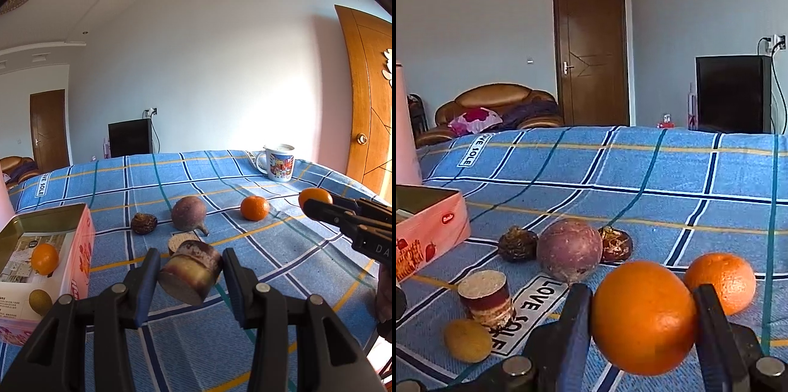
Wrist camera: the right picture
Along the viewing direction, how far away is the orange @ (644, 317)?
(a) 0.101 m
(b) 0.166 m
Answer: a
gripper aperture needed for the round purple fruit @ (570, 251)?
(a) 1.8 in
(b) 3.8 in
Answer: a
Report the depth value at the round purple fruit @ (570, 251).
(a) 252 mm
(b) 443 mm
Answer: a
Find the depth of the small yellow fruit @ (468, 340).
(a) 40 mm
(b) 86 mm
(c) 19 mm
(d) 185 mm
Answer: d
